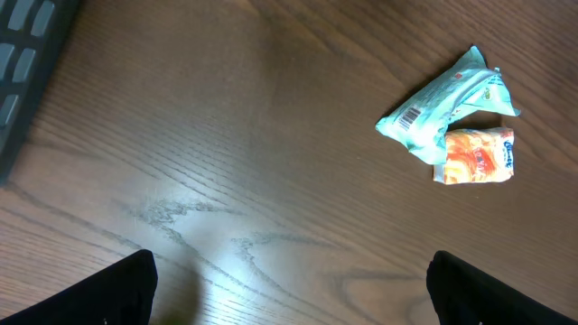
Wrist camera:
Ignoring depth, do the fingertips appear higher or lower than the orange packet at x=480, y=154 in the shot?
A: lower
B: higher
A
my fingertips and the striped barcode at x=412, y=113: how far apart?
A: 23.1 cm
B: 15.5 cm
A
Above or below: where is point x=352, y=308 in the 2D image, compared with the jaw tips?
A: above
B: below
B
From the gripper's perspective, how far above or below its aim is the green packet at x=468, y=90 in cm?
Up 1.6 cm.
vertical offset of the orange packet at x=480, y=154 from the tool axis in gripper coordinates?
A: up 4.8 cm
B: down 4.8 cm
B
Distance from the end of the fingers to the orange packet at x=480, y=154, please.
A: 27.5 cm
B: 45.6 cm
A
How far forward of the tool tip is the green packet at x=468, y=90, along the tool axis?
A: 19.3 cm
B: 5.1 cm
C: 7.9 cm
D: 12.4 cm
A
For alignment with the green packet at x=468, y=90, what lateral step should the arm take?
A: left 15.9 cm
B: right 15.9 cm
B
